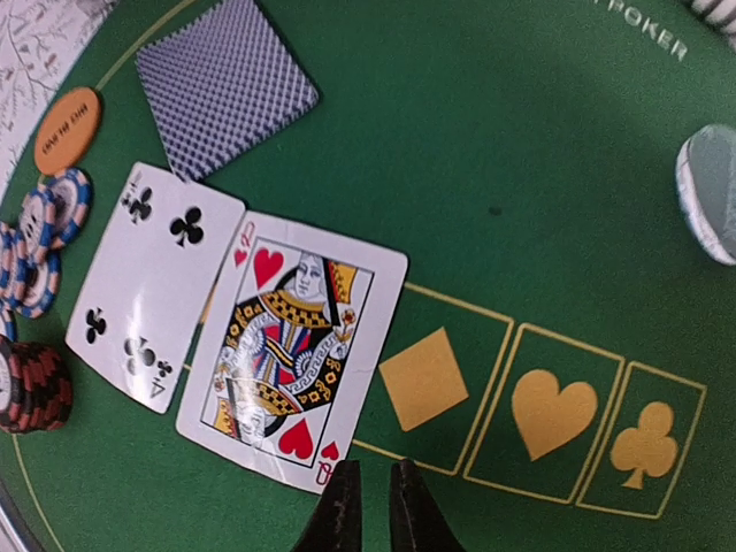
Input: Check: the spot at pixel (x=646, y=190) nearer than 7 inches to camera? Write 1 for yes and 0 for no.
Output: 1
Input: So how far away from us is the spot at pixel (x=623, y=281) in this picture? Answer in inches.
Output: Roughly 4.7 inches.
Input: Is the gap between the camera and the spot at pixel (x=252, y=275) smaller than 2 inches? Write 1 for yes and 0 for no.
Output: 0
